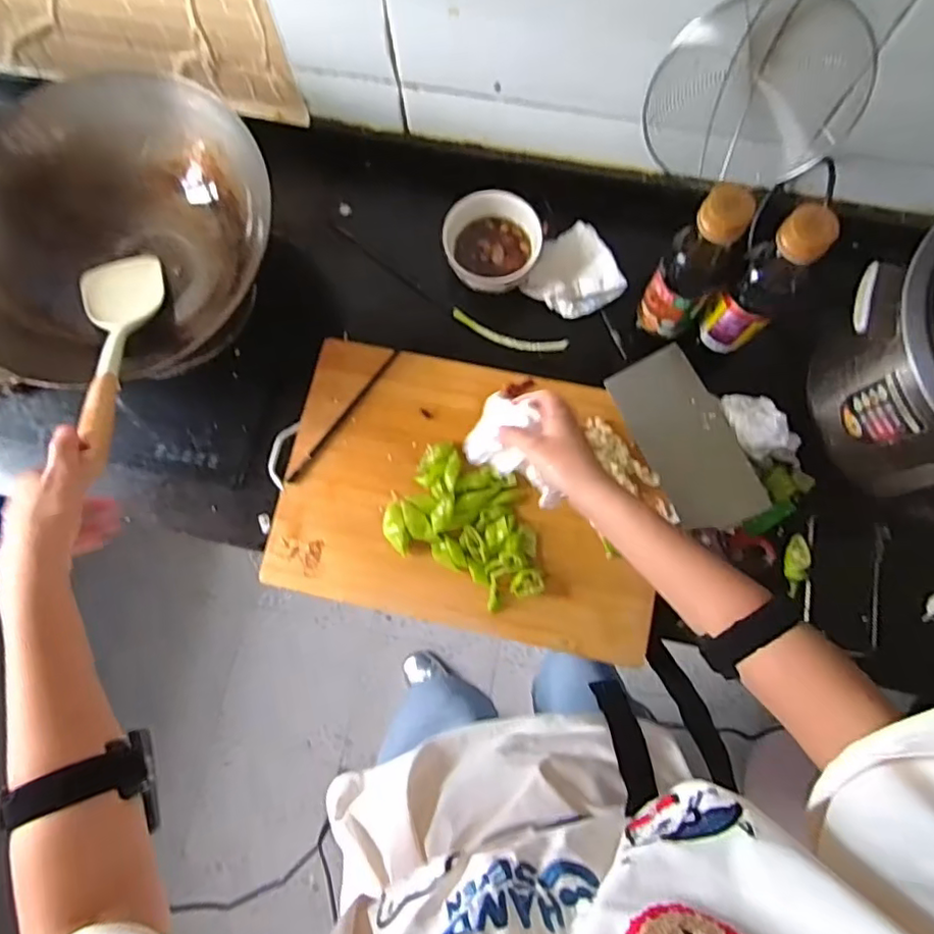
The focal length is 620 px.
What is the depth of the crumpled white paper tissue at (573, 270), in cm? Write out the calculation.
Endpoints: (522, 293), (604, 241)
Actual size: about 12.0 cm
Apparent size = sqrt((604 - 522)^2 + (293 - 241)^2) = 97 px
Distance from the camera = focal length * actual size / apparent size = 620 * 12.0 / 97 = 76.7 cm
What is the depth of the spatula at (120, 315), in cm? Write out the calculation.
Endpoints: (99, 265), (96, 476)
Actual size: about 21.4 cm
Apparent size = sqrt((99 - 96)^2 + (476 - 265)^2) = 211 px
Distance from the camera = focal length * actual size / apparent size = 620 * 21.4 / 211 = 62.9 cm
